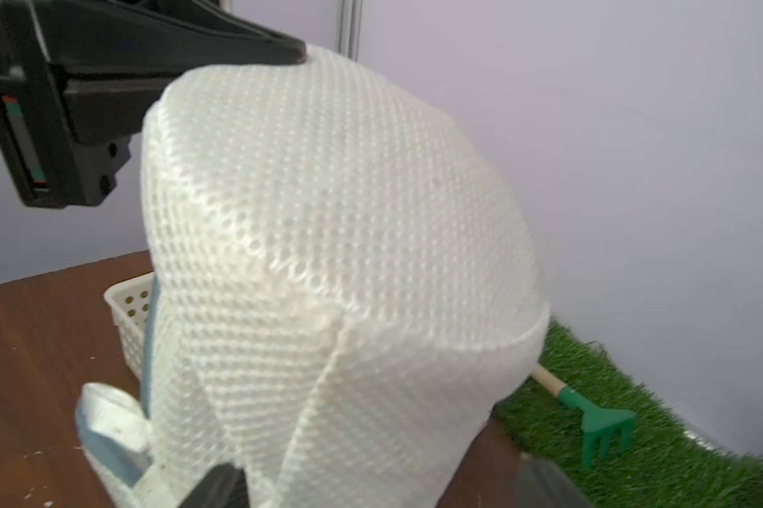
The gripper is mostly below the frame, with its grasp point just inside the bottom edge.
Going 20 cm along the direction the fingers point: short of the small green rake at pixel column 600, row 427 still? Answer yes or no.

Yes

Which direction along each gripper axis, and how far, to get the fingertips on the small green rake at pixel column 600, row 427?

Right 224 mm / down 262 mm / forward 250 mm

